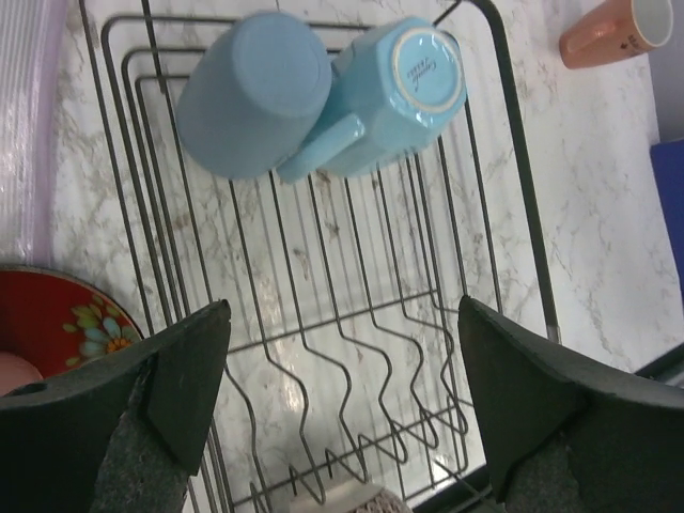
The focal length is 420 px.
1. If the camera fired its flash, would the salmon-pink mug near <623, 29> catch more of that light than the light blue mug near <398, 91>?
no
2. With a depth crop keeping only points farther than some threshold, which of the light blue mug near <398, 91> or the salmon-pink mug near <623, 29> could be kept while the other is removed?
the salmon-pink mug
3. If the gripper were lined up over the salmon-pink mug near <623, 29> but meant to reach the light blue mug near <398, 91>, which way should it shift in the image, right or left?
left
